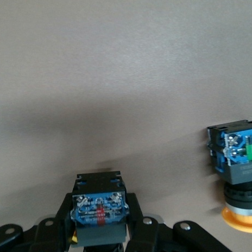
distance from camera to pixel (x=76, y=135)?
A) 0.324 m
B) 0.161 m
B
Estimate the distance that separates pixel (x=136, y=12) and pixel (x=136, y=46).
A) 0.046 m
B) 0.023 m
B
Find the distance between pixel (x=136, y=12) and the camera.
A) 0.082 m
B) 0.271 m
C) 0.493 m
D) 0.149 m
D
Please report the distance between the lens and pixel (x=243, y=102).
A) 0.094 m
B) 0.029 m
C) 0.052 m
D) 0.168 m
D
Camera distance of pixel (x=136, y=46)?
A) 0.089 m
B) 0.154 m
B
Let me know whether pixel (x=240, y=175) is farther from the camera than 0.065 m.
A) Yes
B) No
A
What distance separates pixel (x=100, y=227) from the camera?
A) 0.134 m
B) 0.246 m
C) 0.073 m
D) 0.039 m
A
Pixel (x=100, y=227) and pixel (x=243, y=102): distance?
A) 0.141 m
B) 0.275 m
A
